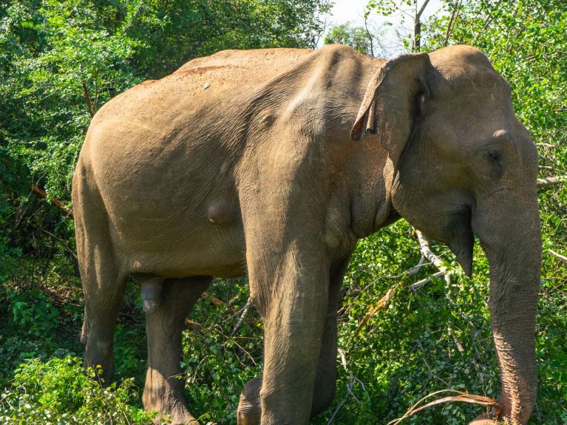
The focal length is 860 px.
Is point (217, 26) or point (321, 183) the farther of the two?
point (217, 26)

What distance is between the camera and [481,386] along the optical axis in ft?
15.5

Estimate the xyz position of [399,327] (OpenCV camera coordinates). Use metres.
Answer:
(0.75, 0.74, 5.50)

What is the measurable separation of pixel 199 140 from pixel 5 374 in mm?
3025

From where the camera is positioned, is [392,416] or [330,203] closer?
[330,203]

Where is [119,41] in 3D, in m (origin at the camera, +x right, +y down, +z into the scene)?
(-1.31, -1.37, 6.87)

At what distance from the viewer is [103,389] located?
543 cm

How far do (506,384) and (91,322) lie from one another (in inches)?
125

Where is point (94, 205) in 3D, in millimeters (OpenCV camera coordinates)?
(-1195, -47, 5461)

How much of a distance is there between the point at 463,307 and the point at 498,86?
1.65 metres

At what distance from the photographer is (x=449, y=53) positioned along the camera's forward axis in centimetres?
414

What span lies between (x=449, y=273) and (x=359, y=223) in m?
1.25

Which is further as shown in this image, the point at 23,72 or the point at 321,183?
the point at 23,72

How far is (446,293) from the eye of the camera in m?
5.29

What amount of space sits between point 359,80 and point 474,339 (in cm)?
170

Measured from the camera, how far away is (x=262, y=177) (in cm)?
432

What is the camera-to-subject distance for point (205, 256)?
496 cm

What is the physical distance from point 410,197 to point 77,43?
3.71 meters

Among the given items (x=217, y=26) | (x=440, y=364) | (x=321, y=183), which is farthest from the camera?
(x=217, y=26)

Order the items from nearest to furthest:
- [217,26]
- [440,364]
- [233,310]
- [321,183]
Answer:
1. [321,183]
2. [440,364]
3. [233,310]
4. [217,26]

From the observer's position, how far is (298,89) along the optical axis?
435 centimetres

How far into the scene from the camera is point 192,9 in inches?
402

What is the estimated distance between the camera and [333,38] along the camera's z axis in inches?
434
